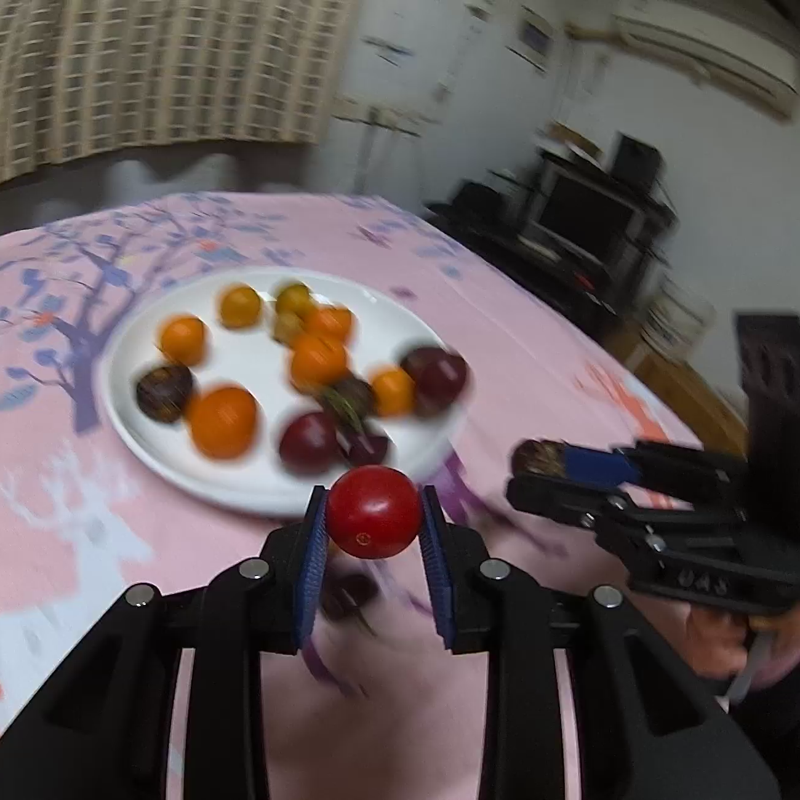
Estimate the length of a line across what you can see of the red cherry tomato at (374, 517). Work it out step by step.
True span ≈ 3.0 cm
Edge pixels: (372, 466), (376, 559)
Span in the image = √((376 − 372)² + (559 − 466)²) = 93 px
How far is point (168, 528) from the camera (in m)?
0.17
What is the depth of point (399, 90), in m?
0.95
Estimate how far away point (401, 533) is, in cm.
11.0
